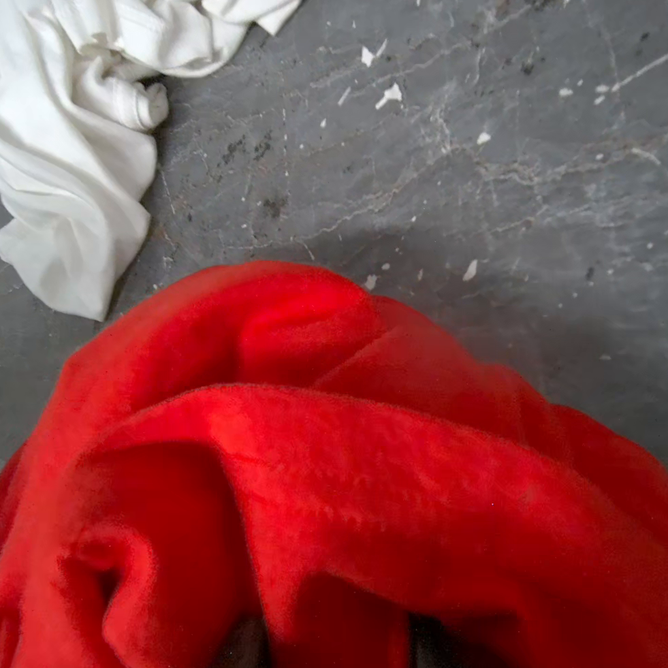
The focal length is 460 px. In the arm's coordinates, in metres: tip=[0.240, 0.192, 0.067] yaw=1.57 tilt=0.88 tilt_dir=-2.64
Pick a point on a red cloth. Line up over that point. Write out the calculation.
Red cloth: pixel (276, 455)
Spot straight below the gripper: (331, 635)
Offset right in the picture ≈ 0.002 m
Offset up in the picture ≈ 0.032 m
Picture right, in the arm's axes = (cos(yaw), sin(yaw)) = (cos(1.57), sin(1.57)) = (0.001, 1.000)
Picture up, in the arm's axes = (-sin(yaw), cos(yaw)) = (-1.000, 0.001)
Move = offset right * picture right + offset up * picture up = 0.002 * (0.001, 1.000) + 0.032 * (-1.000, 0.001) = (-0.032, 0.002) m
Target = tip + move = (0.240, 0.192) + (-0.032, 0.002) = (0.208, 0.194) m
Length of the move = sqrt((-0.032)^2 + 0.002^2) = 0.032 m
Already lined up (within 0.02 m)? 0.032 >= 0.02, so no
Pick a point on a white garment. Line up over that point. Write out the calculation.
White garment: pixel (62, 33)
Spot straight below the gripper: (331, 635)
Offset right in the picture ≈ -0.151 m
Offset up in the picture ≈ 0.237 m
Picture right, in the arm's axes = (cos(yaw), sin(yaw)) = (cos(1.57), sin(1.57)) = (0.001, 1.000)
Picture up, in the arm's axes = (-sin(yaw), cos(yaw)) = (-1.000, 0.001)
Move = offset right * picture right + offset up * picture up = -0.151 * (0.001, 1.000) + 0.237 * (-1.000, 0.001) = (-0.237, -0.151) m
Target = tip + move = (0.240, 0.192) + (-0.237, -0.151) = (0.003, 0.041) m
Length of the move = sqrt((-0.237)^2 + (-0.151)^2) = 0.281 m
Already lined up (within 0.02 m)? 0.281 >= 0.02, so no
